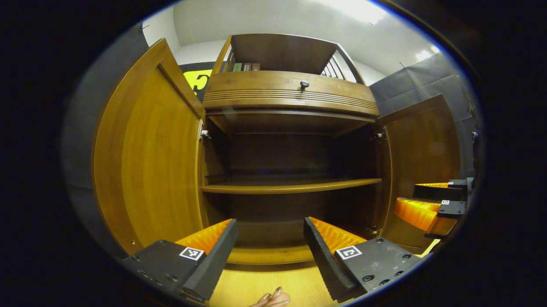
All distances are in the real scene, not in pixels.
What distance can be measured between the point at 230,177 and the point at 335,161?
0.555m

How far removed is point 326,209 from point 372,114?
0.573 meters

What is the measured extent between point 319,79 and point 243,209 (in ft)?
2.342

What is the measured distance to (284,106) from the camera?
35.3 centimetres

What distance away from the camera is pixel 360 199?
1.543ft

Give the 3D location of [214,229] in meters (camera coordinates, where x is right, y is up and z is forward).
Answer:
(-0.057, -0.086, 0.111)

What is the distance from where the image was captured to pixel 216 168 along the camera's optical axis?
467 millimetres

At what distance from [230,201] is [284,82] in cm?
63.1

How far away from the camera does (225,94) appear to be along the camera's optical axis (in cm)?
34.1

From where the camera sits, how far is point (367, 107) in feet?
1.207

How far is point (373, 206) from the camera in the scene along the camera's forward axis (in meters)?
0.381

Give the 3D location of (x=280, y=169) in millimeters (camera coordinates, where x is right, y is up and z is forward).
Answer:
(35, -93, 694)

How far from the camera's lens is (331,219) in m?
0.642

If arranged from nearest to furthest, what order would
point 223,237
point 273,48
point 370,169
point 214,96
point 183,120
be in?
point 223,237 → point 183,120 → point 214,96 → point 370,169 → point 273,48

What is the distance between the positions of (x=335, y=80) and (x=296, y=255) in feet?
2.242

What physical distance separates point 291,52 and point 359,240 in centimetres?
90.3

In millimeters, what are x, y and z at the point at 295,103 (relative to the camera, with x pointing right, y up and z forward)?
(58, 151, 351)

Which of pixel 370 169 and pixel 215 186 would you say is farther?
pixel 370 169

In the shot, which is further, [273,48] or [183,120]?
[273,48]

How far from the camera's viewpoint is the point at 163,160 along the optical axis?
0.153 metres

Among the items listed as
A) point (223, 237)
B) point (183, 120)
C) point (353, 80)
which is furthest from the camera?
point (353, 80)

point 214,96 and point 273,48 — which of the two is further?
point 273,48

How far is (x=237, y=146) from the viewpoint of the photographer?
688mm
